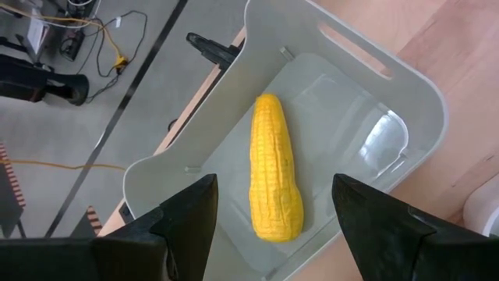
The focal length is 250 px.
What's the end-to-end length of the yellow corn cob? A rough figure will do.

Approximately 12 centimetres

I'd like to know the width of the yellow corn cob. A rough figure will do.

Approximately 4 centimetres

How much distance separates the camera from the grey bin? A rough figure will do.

Approximately 15 centimetres

